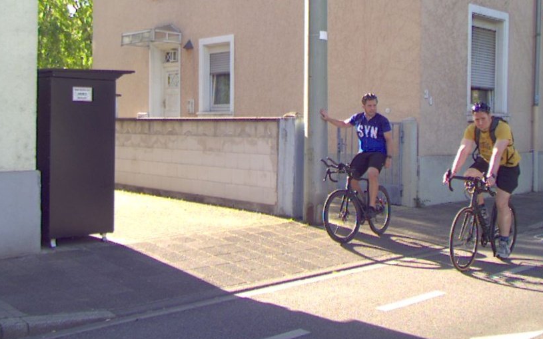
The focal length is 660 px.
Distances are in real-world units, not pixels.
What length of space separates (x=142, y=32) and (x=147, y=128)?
5025 millimetres

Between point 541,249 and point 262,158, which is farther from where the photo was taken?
point 262,158

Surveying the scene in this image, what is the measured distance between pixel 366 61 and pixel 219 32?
444 centimetres

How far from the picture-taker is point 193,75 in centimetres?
1693

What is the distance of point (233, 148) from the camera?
431 inches

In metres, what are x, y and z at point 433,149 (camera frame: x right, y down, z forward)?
(2.98, -0.38, 12.75)

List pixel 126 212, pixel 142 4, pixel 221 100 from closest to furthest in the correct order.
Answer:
pixel 126 212 < pixel 221 100 < pixel 142 4

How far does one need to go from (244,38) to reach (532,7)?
21.4 feet

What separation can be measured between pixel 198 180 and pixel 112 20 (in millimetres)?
9786

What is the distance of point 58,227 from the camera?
23.9 ft

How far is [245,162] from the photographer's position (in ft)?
35.3

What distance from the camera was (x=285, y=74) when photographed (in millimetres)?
14718

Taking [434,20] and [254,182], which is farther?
[434,20]

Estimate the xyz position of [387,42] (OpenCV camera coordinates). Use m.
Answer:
(2.18, -2.36, 12.88)

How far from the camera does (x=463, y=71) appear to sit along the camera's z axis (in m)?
13.4

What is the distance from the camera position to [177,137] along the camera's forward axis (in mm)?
11968

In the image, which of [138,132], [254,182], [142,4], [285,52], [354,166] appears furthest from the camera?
[142,4]

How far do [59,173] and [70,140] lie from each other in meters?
0.40

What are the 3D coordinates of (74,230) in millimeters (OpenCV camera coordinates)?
(-2238, 675, 7370)

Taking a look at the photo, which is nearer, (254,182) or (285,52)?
(254,182)

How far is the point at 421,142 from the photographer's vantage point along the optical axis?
12.5 metres

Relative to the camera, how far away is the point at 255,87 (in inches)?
605

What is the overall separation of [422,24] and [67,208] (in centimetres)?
776
